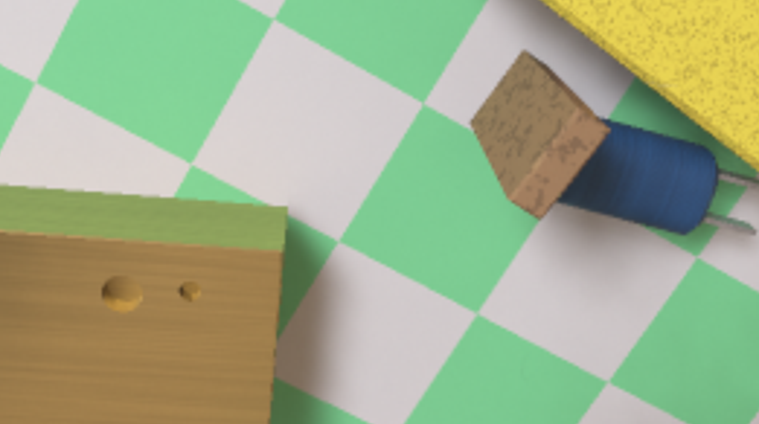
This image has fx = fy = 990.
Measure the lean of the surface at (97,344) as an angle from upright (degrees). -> 90
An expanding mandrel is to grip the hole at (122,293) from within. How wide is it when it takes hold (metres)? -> 0.010
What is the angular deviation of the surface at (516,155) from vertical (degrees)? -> 0
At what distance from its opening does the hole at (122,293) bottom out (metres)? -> 0.006
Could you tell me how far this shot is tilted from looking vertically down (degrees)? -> 22
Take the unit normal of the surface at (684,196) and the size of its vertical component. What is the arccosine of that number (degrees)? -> 1
